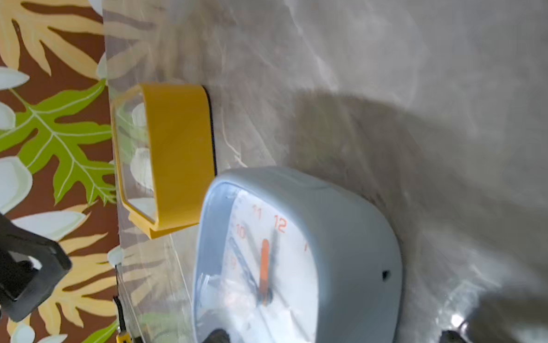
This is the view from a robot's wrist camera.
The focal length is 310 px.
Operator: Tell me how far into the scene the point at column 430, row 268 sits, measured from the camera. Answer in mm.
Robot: 100 mm
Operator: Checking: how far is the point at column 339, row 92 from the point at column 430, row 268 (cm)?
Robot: 7.3 cm
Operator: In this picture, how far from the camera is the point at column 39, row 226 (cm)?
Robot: 68.9 cm
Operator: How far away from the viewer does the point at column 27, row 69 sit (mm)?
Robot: 610 mm
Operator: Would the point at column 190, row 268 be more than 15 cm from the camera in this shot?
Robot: yes
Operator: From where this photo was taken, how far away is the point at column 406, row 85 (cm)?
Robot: 10.1 cm
